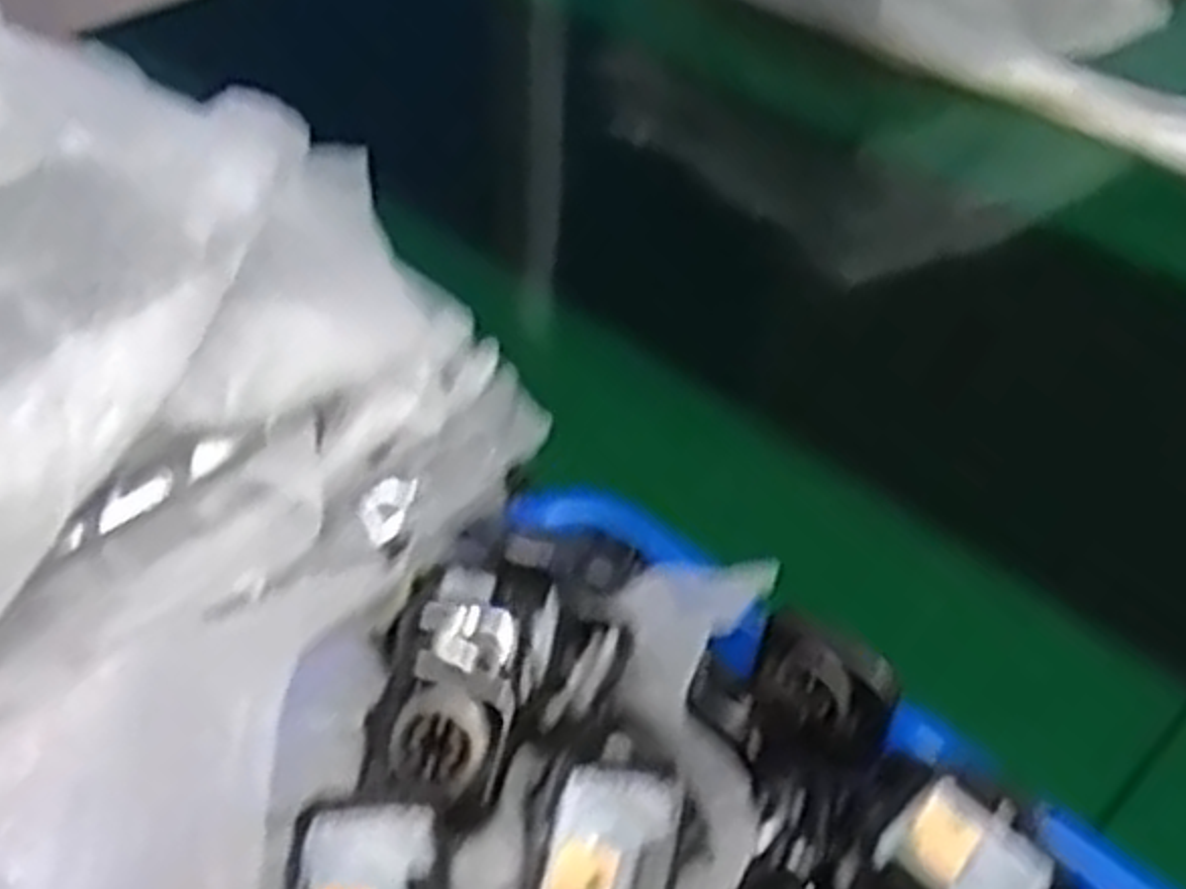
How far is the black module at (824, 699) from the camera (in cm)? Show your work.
Edge pixels: (750, 665), (893, 718)
Actual size: about 4.4 cm
Apparent size = sqrt((893 - 750)^2 + (718 - 665)^2) = 153 px
Focal length: about 1380 px
Distance from the camera = focal length * actual size / apparent size = 1380 * 4.4 / 153 = 39.7 cm
